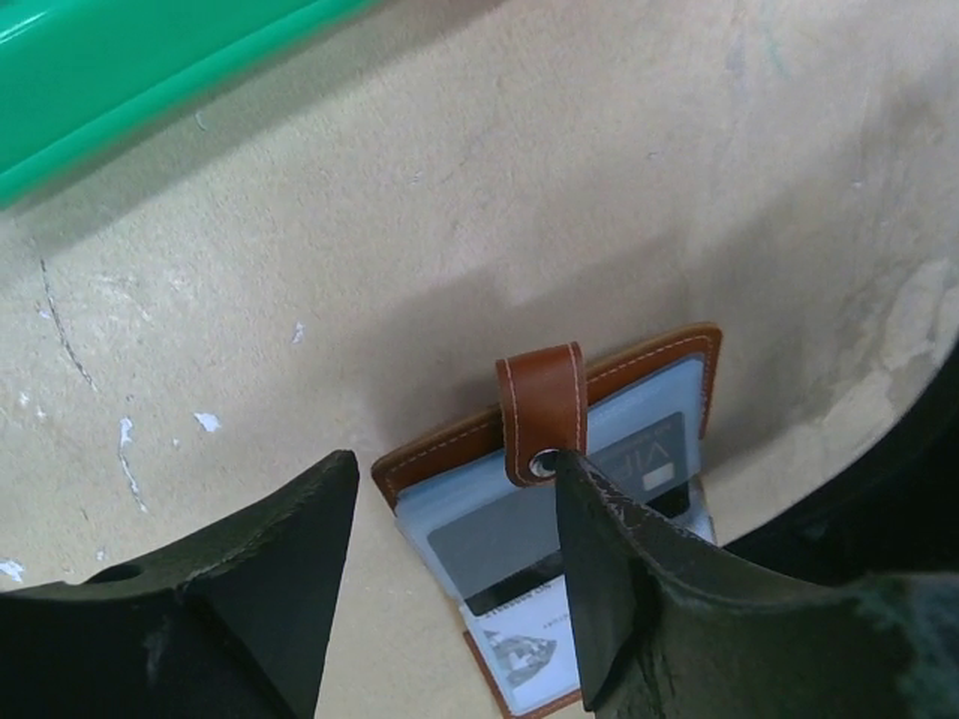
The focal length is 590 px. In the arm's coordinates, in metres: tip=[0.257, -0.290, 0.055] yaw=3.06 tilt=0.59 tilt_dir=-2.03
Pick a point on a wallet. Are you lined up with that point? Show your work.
Wallet: at (477, 517)
Spot straight below the gripper: (444, 441)
Gap right in the image ~ 0.009 m
Gap up in the image ~ -0.024 m
Image right, in the arm's axes = (cos(yaw), sin(yaw)) = (cos(3.06), sin(3.06)) = (-0.997, 0.082)
Image up, in the arm's axes = (-sin(yaw), cos(yaw)) = (-0.082, -0.997)
Move = gap right * image right + gap up * image up = 0.009 * (-0.997, 0.082) + (-0.024) * (-0.082, -0.997) = (-0.007, 0.025) m
New position = tip + move = (0.257, -0.290) + (-0.007, 0.025) = (0.250, -0.265) m
Length of the move = sqrt((-0.007)**2 + 0.025**2) = 0.026 m
Lined up (within 0.02 m)? 0.026 >= 0.02, so no
